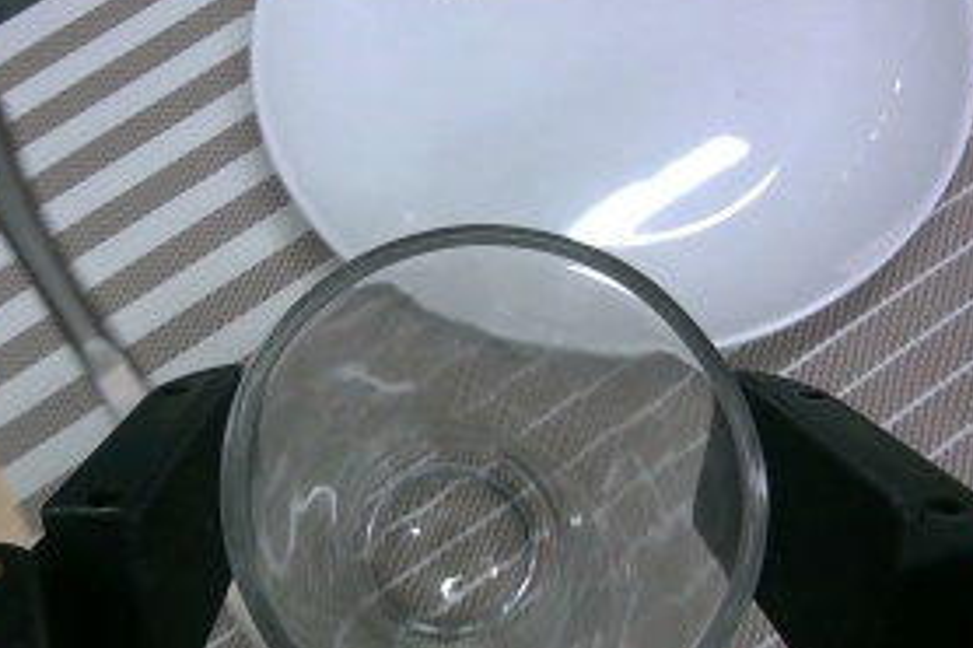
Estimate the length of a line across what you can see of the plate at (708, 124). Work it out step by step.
Physical size ~ 18.1 cm
Edges: (274, 161), (957, 161)
Apparent size = 957 - 274 = 683 px
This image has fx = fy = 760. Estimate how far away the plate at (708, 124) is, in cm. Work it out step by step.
Depth = focal length * physical size / apparent size = 760 * 18.1 / 683 = 20.1 cm
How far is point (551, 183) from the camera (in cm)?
21.8
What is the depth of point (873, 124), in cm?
20.9
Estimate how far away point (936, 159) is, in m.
0.197
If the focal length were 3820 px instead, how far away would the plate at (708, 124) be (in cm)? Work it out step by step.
Depth = focal length * physical size / apparent size = 3820 * 18.1 / 683 = 101.2 cm
